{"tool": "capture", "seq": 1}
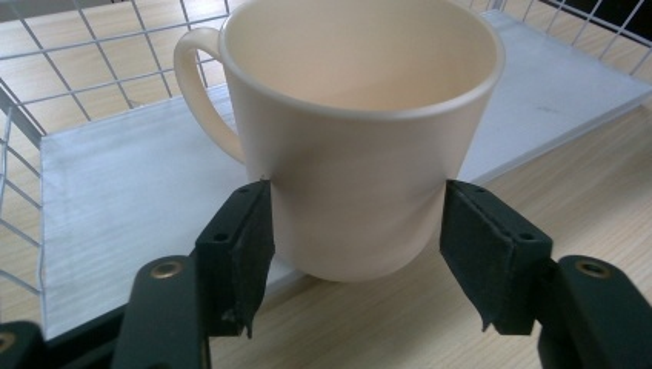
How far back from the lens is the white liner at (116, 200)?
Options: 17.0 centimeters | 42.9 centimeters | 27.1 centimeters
17.0 centimeters
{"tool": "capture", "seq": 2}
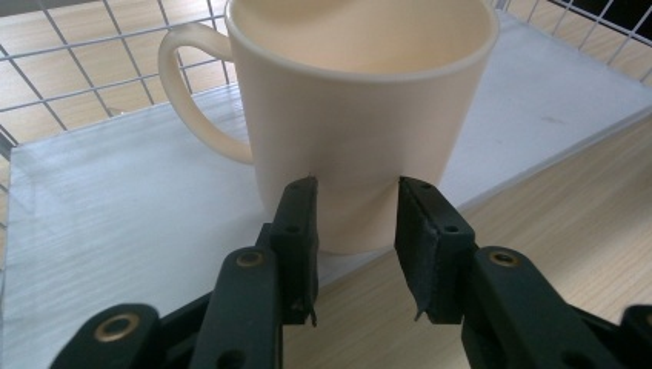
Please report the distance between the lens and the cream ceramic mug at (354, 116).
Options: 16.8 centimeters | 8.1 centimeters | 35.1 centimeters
8.1 centimeters
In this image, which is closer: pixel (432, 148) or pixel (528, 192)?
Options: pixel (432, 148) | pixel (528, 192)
pixel (432, 148)
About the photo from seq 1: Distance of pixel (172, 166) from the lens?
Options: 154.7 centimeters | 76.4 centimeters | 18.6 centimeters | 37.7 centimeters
18.6 centimeters
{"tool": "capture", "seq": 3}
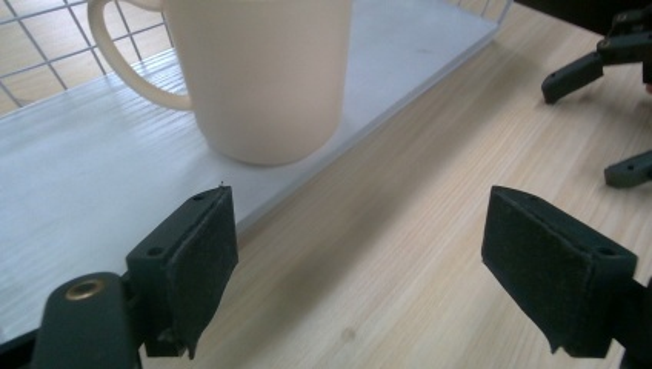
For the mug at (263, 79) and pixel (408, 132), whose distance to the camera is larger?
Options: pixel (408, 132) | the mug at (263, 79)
pixel (408, 132)
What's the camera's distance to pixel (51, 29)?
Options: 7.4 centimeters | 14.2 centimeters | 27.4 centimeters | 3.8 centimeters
27.4 centimeters
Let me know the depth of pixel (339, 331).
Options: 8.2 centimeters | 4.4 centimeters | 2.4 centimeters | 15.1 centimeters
15.1 centimeters
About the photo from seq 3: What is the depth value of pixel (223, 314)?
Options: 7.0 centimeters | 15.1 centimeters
15.1 centimeters
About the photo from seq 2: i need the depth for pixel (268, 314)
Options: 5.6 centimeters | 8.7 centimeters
5.6 centimeters
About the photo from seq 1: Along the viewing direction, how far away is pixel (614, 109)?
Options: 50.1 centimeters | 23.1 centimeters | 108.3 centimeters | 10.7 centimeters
23.1 centimeters
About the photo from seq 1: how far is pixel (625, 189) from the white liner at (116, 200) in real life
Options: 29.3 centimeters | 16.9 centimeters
29.3 centimeters
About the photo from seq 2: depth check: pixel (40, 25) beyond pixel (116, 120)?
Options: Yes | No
Yes
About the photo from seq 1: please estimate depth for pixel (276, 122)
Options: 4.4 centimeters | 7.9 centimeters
7.9 centimeters
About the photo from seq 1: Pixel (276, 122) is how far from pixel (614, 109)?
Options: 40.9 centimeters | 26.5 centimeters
26.5 centimeters
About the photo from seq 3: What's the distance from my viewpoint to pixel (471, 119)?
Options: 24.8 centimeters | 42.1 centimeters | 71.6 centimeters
24.8 centimeters
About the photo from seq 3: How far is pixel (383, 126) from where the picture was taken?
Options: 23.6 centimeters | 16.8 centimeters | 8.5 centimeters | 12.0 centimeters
23.6 centimeters
